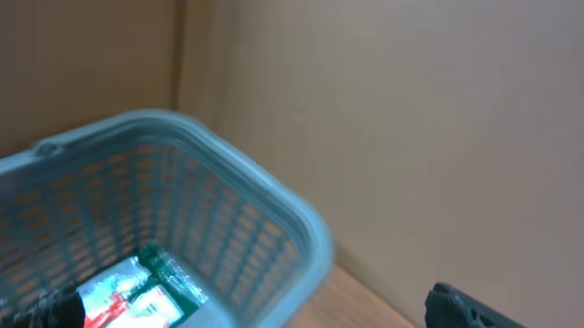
Relative to the jaws, the side-to-side position of the grey basket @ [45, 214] is 23.9 centimetres to the left.
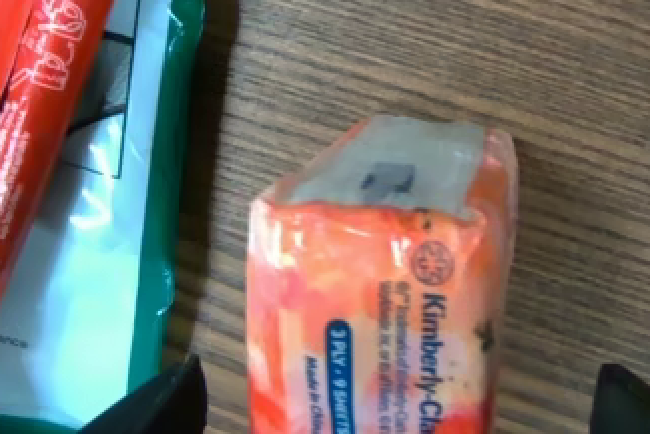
Relative to the jaws, the side-to-side position of the green packet is 6.2 centimetres to the left.
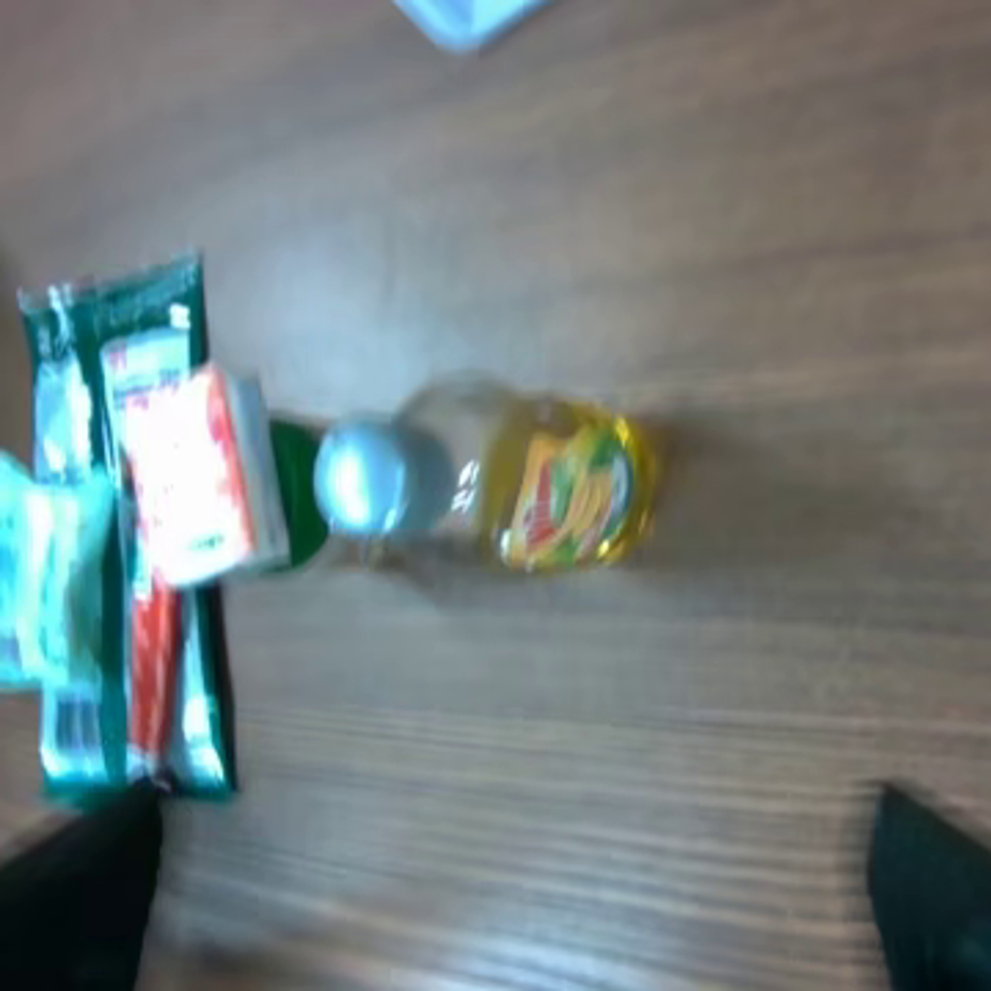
Relative to the jaws, the side-to-side position of the bottle is 0.6 centimetres to the left.
